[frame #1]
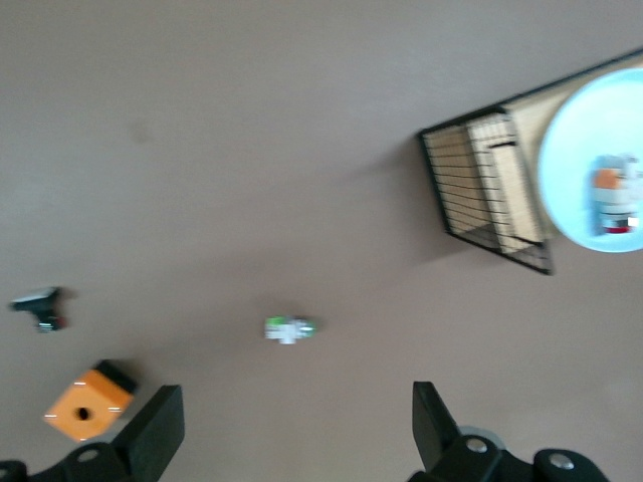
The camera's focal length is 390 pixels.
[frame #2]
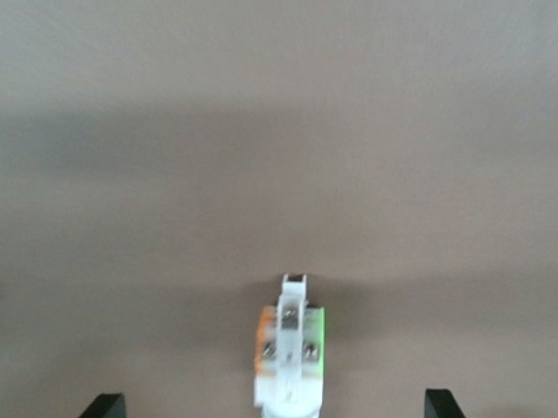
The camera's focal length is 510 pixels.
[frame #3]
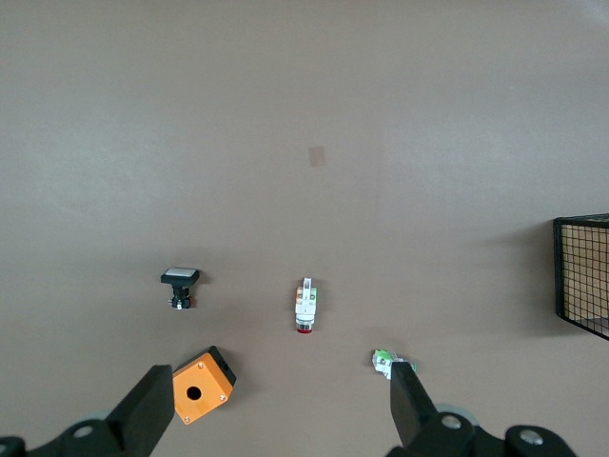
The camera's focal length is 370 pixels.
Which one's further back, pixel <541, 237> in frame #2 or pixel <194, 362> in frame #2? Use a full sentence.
Comparing pixel <194, 362> in frame #2 and pixel <541, 237> in frame #2, the more distant object is pixel <194, 362> in frame #2.
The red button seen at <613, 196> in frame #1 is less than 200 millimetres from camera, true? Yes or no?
no
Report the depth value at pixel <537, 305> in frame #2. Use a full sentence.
The photo places pixel <537, 305> in frame #2 at a depth of 236 millimetres.
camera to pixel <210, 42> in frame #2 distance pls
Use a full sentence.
Seen from the camera, pixel <210, 42> in frame #2 lies at a depth of 214 millimetres.
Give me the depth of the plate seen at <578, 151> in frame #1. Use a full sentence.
The plate seen at <578, 151> in frame #1 appears at a camera distance of 404 millimetres.
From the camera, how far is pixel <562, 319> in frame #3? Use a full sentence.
Pixel <562, 319> in frame #3 sits 577 millimetres from the camera.
